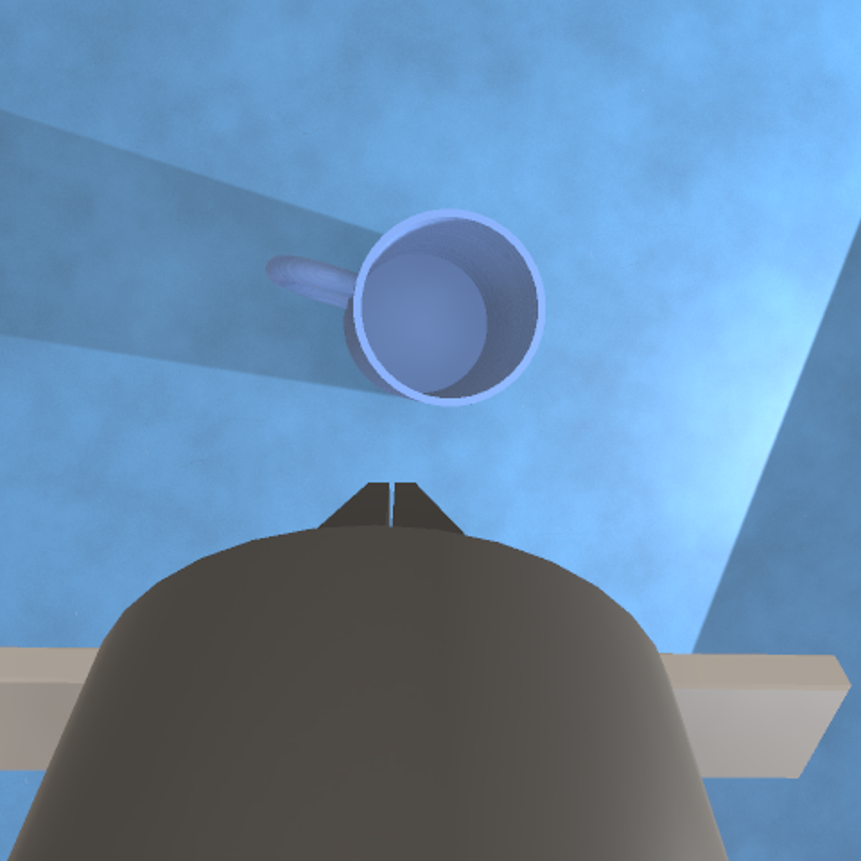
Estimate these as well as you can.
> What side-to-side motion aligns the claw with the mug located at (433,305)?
About 1.3 cm right, I think.
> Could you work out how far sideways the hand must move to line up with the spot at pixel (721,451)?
Roughly 16.8 cm right.
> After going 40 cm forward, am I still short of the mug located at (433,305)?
No
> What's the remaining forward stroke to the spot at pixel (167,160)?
I'd say 23.8 cm.
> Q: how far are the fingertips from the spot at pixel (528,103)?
Roughly 28.4 cm.
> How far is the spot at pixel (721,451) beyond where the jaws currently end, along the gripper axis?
20.0 cm ahead.
